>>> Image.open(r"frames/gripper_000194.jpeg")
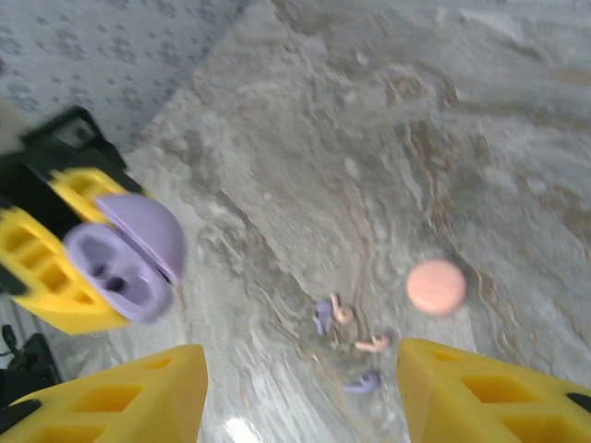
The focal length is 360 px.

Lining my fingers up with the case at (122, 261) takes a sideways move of 7.0 centimetres left.
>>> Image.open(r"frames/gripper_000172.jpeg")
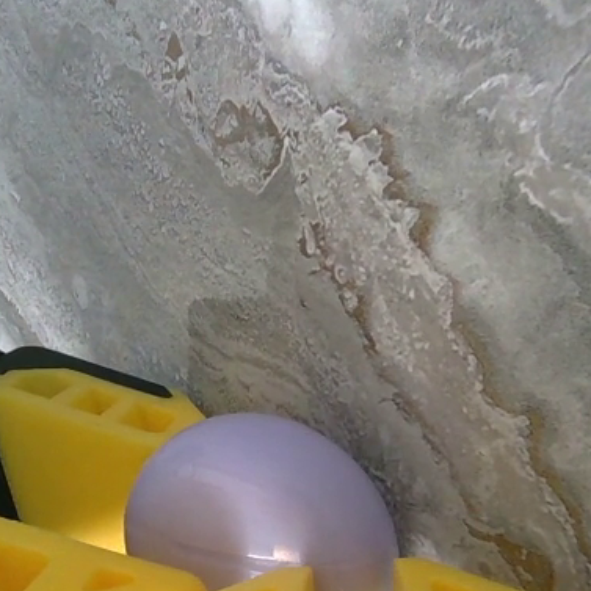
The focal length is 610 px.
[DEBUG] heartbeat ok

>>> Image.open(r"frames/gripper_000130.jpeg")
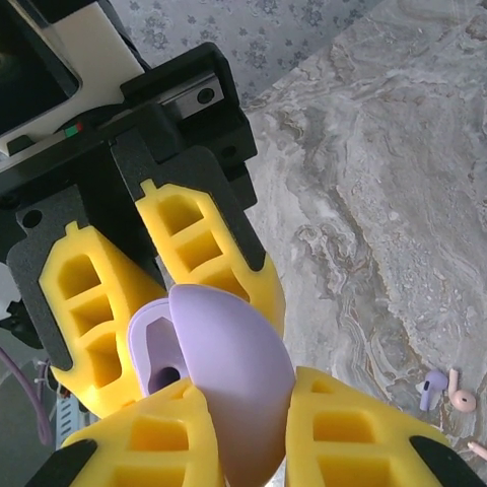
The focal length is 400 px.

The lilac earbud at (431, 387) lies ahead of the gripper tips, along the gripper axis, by 16.3 centimetres.
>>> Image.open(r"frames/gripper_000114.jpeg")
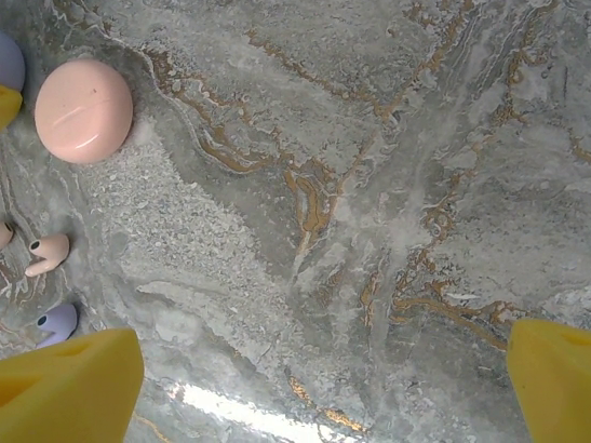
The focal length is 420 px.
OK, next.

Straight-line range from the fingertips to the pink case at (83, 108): 15.9 centimetres.
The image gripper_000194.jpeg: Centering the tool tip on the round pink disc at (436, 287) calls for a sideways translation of 11.9 centimetres right.
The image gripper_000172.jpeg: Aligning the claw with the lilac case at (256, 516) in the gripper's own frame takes 1.5 centimetres left and 1.0 centimetres up.
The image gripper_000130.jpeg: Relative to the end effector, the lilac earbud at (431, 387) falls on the right.
